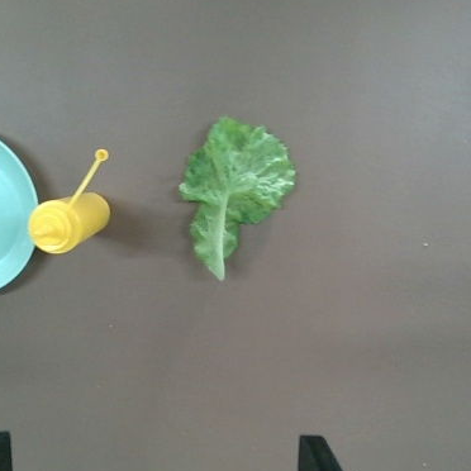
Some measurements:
Prompt: Which sideways nudge to the lettuce leaf near (x=236, y=189) is the risky one with the bottle near (x=71, y=219) nearby, left or right from the camera's view?
Response: left

Prompt: Working right-to-left across the frame, which of the bottle near (x=71, y=219) and the lettuce leaf near (x=236, y=189) gets handled last, the lettuce leaf near (x=236, y=189) or the bottle near (x=71, y=219)?
Response: the bottle

